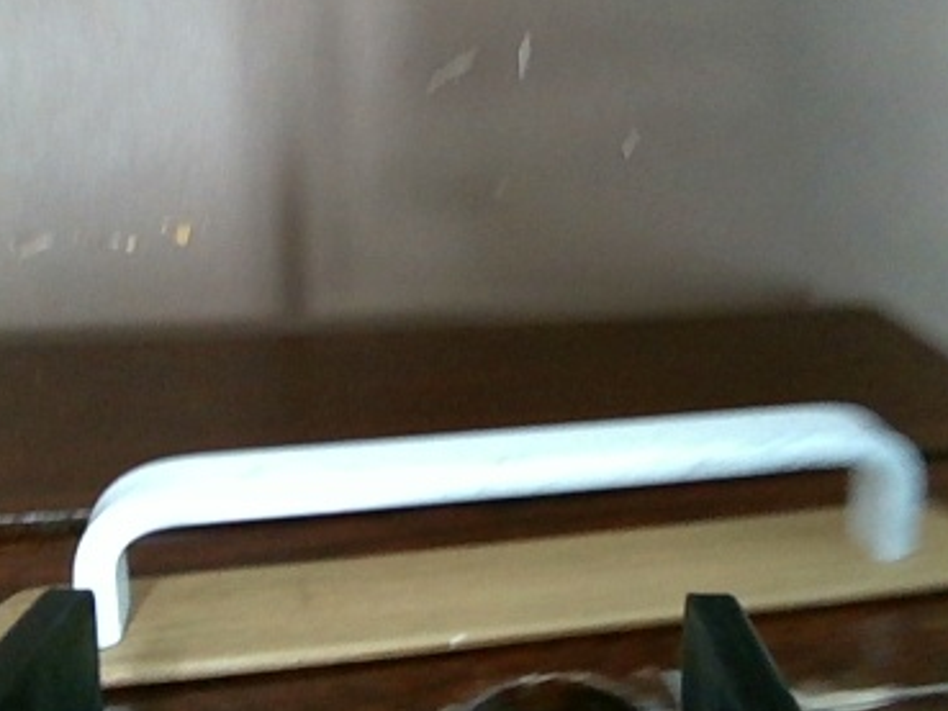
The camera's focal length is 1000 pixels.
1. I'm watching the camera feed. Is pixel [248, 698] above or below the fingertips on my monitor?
Below.
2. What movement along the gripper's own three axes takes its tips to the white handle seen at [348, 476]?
9 mm left, 18 mm up and 19 mm forward.
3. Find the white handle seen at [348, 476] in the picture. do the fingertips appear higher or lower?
Lower.
